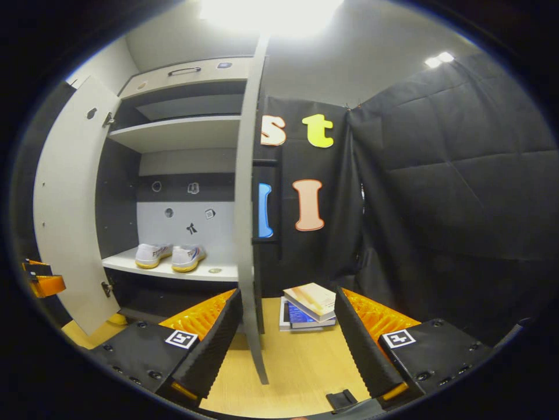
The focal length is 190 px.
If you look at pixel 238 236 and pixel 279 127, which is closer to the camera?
pixel 238 236

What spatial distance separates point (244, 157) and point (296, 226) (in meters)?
0.881

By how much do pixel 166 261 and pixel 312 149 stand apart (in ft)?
3.349

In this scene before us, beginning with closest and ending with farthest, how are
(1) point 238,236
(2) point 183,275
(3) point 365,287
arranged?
(1) point 238,236
(2) point 183,275
(3) point 365,287

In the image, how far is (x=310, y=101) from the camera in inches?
44.44

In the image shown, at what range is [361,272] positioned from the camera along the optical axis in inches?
39.75

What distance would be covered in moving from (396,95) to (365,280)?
124.8cm

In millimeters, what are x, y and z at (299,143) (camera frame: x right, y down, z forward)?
(119, -465, 1073)

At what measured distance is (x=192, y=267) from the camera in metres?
0.425

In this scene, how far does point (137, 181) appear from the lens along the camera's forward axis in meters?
0.601

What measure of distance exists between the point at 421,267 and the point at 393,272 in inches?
8.00

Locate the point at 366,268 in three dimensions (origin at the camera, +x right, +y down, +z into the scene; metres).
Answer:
(0.524, 0.401, 0.987)

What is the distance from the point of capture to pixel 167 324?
7.6cm

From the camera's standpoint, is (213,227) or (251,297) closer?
(251,297)

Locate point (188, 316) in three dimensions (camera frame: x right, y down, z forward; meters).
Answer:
(-0.059, 0.076, 0.090)

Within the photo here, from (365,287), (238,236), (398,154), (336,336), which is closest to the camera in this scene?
(238,236)

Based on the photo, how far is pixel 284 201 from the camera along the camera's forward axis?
1.023 metres

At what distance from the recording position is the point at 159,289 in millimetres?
587

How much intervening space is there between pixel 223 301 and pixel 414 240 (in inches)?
32.96

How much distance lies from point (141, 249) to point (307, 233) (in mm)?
850

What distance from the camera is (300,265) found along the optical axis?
3.359ft

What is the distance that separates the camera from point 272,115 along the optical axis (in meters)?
1.054
